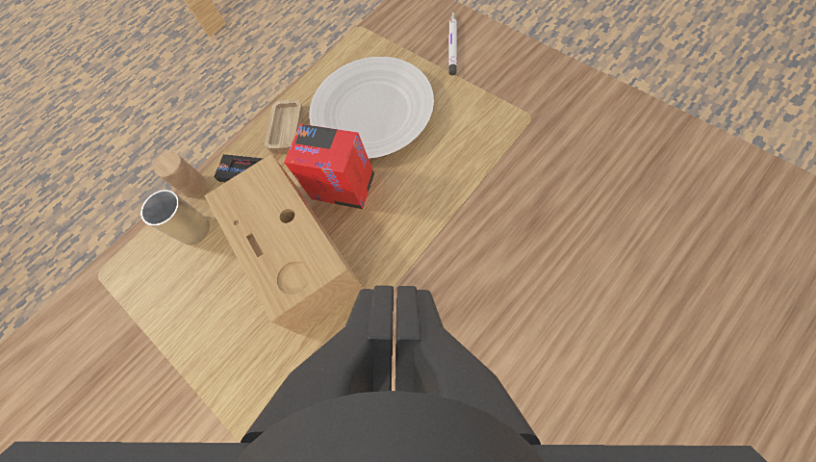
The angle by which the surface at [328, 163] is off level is 0°.
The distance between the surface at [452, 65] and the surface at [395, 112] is 4.2 inches.
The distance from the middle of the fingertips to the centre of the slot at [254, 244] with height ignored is 9.0 inches.
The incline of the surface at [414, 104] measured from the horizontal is 25°.
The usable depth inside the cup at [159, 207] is 2.5 inches.
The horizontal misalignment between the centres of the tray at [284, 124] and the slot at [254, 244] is 8.2 inches.
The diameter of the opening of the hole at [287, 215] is 0.7 inches.
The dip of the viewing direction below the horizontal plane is 66°.
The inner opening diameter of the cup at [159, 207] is 1.7 inches.
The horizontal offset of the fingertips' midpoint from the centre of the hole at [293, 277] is 6.6 inches.
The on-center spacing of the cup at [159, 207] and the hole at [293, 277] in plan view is 7.9 inches.
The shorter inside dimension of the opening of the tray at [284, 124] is 1.3 inches.
